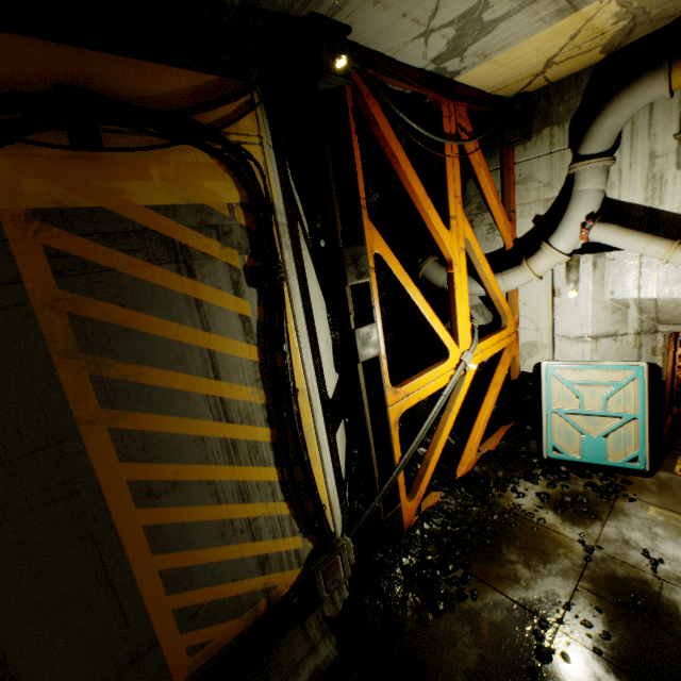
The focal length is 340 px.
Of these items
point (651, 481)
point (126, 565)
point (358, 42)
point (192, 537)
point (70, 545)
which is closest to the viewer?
point (70, 545)

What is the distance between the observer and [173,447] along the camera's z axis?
3.12 metres

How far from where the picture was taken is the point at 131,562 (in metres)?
2.97

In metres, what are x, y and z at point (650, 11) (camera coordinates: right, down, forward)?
(4.05, -4.30, 4.45)

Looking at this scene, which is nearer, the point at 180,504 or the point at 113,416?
the point at 113,416

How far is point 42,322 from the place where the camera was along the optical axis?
2459mm

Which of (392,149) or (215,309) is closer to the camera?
(215,309)

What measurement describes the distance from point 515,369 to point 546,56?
5.85m

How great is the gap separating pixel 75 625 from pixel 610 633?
5.55 metres

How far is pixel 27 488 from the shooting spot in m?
2.48

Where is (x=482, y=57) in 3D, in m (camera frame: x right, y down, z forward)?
(2.06, -4.10, 4.94)

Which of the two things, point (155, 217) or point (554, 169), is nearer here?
point (155, 217)

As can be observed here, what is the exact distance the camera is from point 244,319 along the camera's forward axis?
3463 millimetres

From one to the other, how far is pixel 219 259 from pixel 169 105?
1.29 m

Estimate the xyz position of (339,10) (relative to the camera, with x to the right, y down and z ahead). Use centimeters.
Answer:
(-1, -341, 351)

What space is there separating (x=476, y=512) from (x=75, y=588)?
5702mm

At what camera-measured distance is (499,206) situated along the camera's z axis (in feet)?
22.4

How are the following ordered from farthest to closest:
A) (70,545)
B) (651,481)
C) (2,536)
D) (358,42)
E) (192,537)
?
(651,481) > (358,42) > (192,537) > (70,545) > (2,536)

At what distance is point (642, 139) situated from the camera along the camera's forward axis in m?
5.60

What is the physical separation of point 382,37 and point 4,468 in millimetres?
5624

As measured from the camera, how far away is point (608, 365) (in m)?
6.28

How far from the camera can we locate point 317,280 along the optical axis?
5.91m

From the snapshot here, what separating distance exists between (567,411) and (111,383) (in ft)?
24.4
